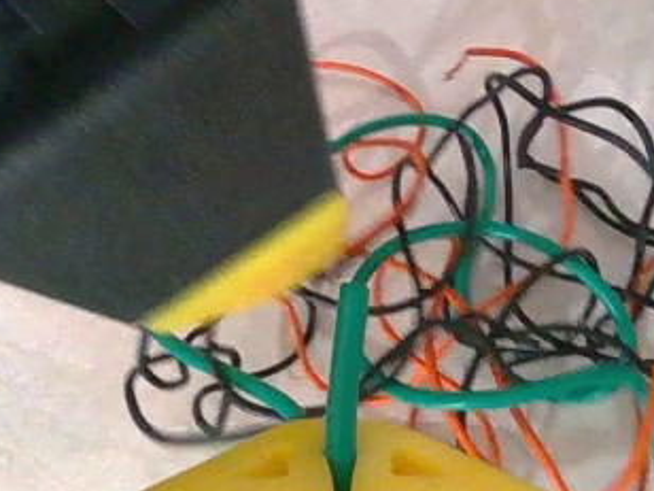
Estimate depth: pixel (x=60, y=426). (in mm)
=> 200
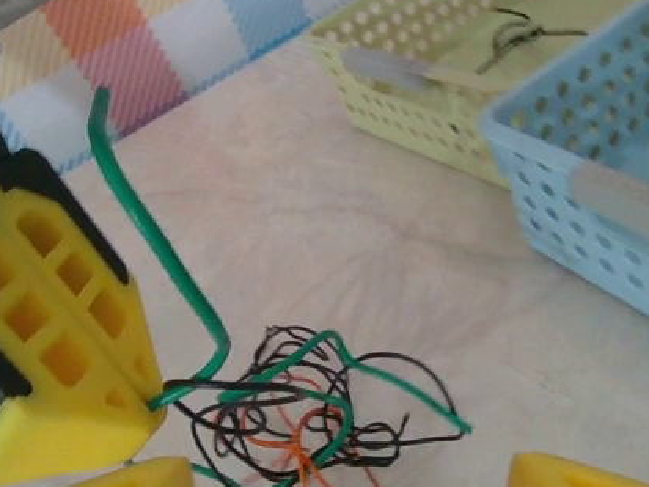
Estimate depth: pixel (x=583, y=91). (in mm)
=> 305
